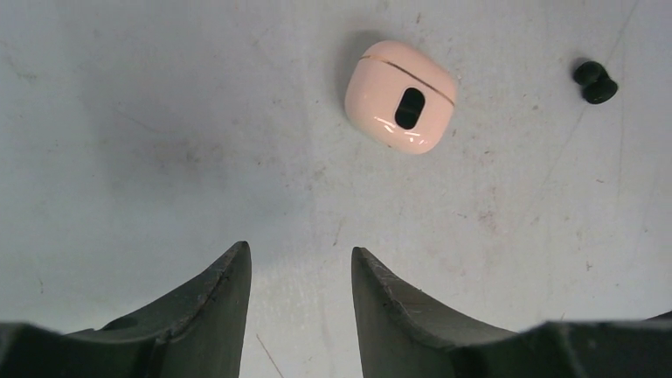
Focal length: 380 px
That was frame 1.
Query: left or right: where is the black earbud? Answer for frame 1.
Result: right
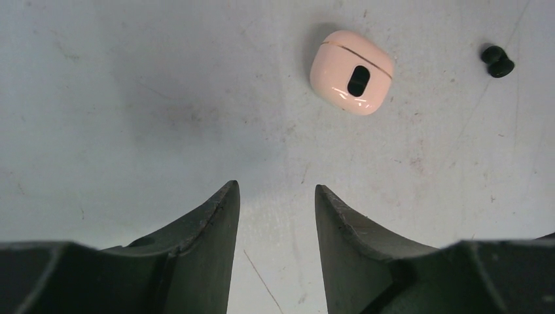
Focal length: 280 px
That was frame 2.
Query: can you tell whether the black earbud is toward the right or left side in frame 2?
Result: right
